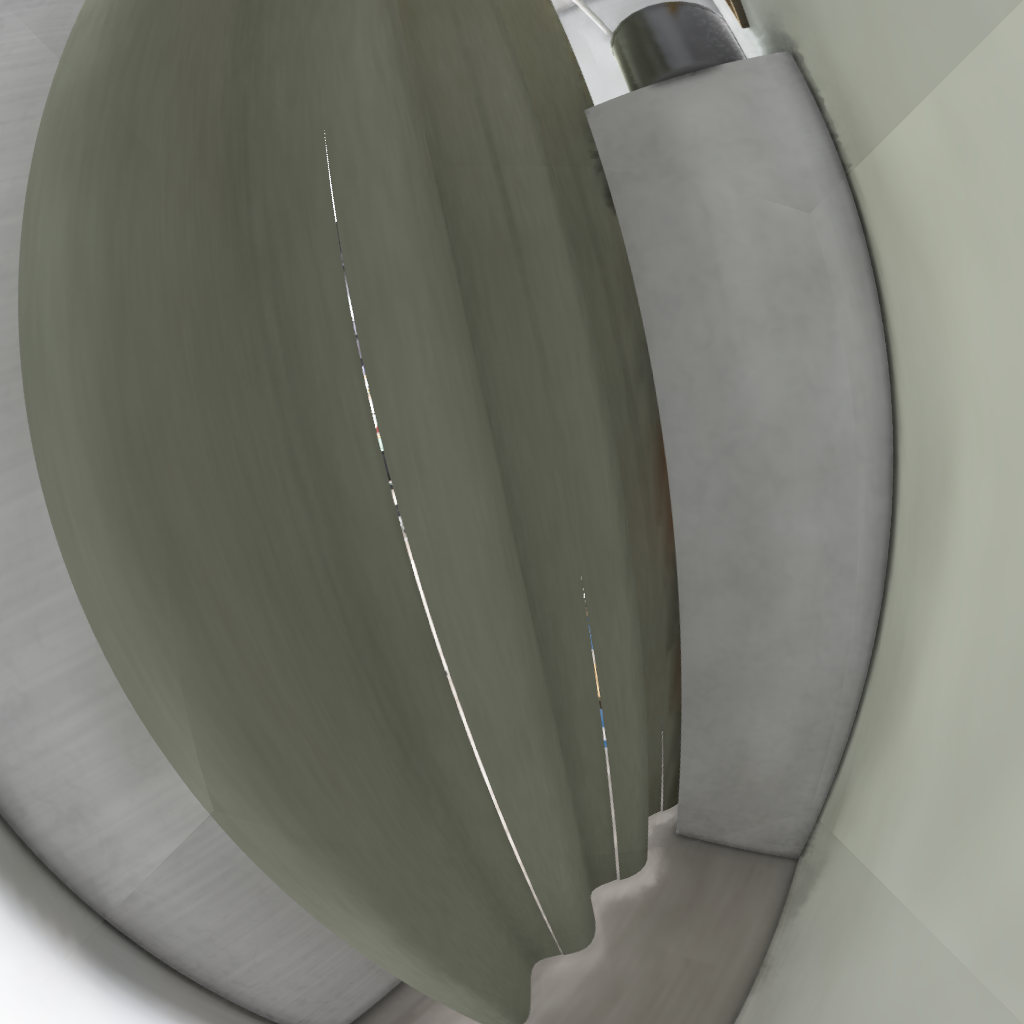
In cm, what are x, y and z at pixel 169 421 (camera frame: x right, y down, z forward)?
(-16.5, -4.4, 16.5)

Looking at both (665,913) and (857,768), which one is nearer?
(857,768)

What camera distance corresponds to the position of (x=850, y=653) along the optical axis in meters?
0.49

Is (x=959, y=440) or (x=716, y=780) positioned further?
(x=716, y=780)

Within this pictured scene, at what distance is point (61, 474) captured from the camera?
0.13 metres

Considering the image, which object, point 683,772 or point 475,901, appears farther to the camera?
point 683,772

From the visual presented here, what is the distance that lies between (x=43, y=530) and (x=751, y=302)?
0.83m

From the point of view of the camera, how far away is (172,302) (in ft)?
0.54

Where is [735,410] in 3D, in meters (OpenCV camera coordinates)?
(0.289, -0.131, 0.511)

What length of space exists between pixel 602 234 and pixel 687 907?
4.253 ft

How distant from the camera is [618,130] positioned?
1.454 ft

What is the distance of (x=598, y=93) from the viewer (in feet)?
3.14

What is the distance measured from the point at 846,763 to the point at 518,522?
25.97 inches

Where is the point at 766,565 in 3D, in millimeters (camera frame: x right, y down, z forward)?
(358, 75, 548)

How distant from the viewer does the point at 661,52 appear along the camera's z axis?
13.25 inches

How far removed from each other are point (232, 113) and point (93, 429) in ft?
0.95

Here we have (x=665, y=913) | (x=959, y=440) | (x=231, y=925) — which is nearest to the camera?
(x=959, y=440)

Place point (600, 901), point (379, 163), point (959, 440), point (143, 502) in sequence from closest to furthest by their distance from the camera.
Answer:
point (143, 502)
point (959, 440)
point (379, 163)
point (600, 901)

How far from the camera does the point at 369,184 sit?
0.815 feet

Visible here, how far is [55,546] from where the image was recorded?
0.27 metres

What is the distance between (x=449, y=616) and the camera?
334 mm

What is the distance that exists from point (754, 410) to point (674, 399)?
0.11 metres

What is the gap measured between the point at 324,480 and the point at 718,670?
2.151 ft
